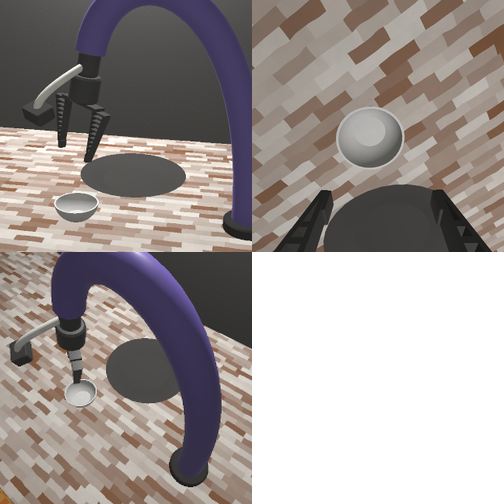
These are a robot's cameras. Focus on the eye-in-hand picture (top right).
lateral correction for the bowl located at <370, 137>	left
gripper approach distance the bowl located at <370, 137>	0.13 metres
